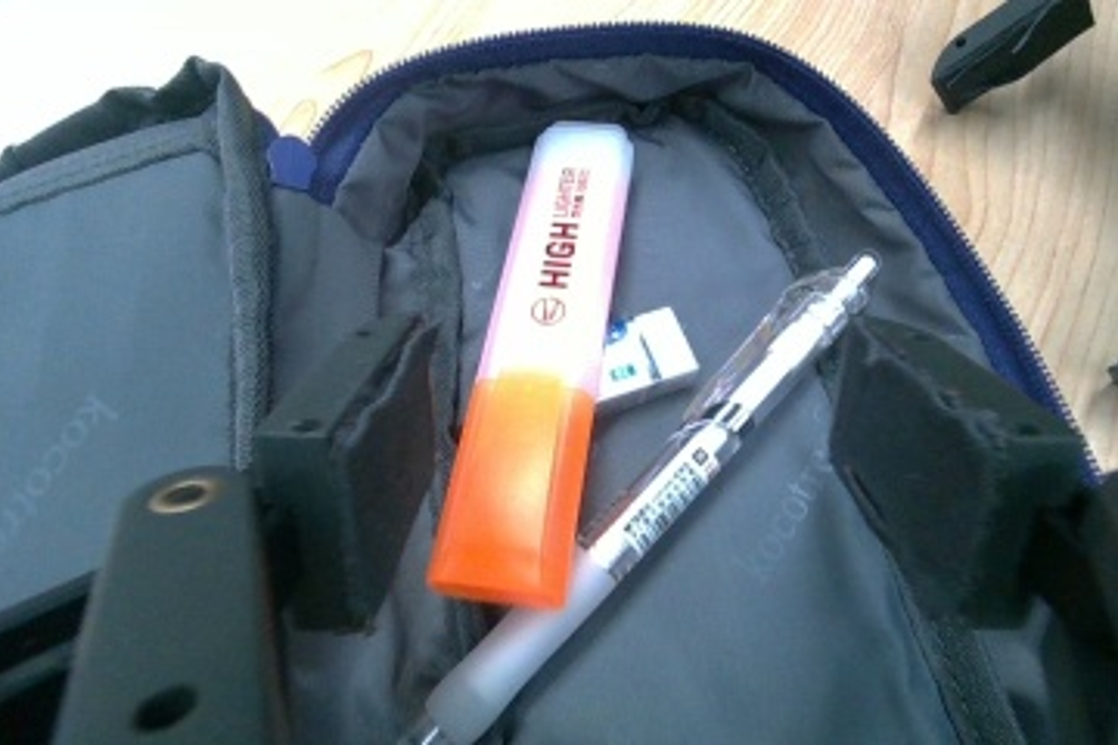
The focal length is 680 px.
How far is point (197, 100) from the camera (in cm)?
14.5
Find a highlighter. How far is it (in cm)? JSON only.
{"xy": [504, 544], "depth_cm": 11.6}
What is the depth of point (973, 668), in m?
0.13
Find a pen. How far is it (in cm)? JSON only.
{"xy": [824, 299], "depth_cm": 15.2}
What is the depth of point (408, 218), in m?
0.17
